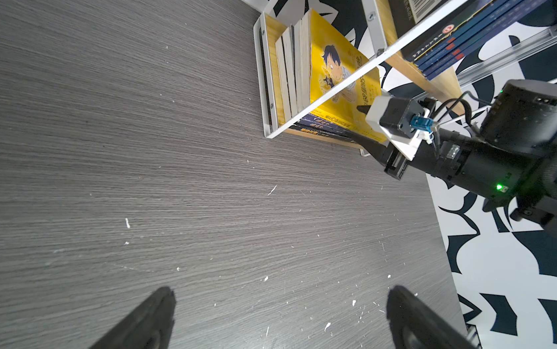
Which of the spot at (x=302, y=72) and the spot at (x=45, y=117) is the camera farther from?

the spot at (x=302, y=72)

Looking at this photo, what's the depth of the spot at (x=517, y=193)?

24.7 cm

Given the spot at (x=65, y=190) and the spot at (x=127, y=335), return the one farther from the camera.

the spot at (x=65, y=190)

